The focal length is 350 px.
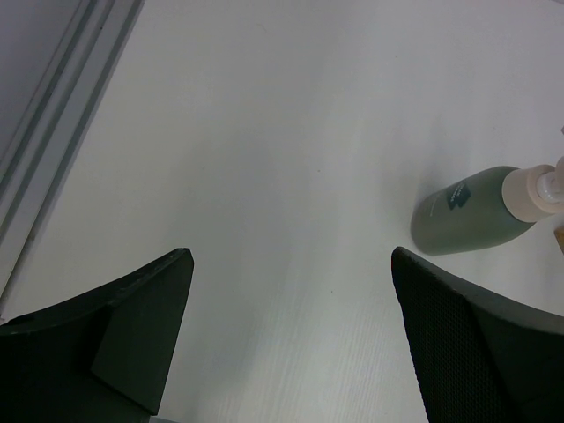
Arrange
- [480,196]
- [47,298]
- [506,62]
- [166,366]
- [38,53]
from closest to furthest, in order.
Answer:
[166,366], [480,196], [47,298], [38,53], [506,62]

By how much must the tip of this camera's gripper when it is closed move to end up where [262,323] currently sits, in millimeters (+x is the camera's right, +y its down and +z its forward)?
(-27, 103, 225)

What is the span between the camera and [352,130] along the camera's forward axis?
44.1 centimetres

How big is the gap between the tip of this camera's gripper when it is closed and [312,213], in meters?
0.26

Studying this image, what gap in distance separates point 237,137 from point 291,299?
201 mm

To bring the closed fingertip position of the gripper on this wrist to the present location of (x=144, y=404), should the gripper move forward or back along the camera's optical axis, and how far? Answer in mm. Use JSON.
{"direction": "back", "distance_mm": 46}

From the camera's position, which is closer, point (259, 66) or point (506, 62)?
point (259, 66)

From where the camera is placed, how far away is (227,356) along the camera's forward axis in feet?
1.19

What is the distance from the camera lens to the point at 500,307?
83 millimetres

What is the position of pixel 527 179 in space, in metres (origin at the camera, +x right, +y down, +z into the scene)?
(0.193, -0.026, 0.273)

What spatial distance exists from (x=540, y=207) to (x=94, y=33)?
0.52 metres

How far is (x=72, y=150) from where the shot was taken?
386mm

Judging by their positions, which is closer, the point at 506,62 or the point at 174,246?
the point at 174,246

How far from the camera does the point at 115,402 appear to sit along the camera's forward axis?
0.289 feet

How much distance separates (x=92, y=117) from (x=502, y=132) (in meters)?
0.54

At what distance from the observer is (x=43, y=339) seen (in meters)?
0.06

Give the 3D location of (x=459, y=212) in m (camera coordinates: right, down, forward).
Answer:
(0.170, 0.001, 0.337)

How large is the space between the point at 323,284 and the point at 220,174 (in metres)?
0.17

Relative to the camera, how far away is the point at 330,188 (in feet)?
1.38

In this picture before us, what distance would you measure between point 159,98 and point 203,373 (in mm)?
316

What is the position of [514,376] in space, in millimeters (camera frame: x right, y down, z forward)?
(44, 32, 66)

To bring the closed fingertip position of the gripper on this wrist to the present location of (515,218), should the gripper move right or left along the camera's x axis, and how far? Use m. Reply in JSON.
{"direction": "right", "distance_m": 0.192}

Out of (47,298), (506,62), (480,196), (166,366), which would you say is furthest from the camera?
(506,62)

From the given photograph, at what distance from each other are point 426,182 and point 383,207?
0.229 feet

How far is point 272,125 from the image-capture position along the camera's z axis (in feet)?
1.40

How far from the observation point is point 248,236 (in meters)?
0.39

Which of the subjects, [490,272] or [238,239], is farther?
[490,272]
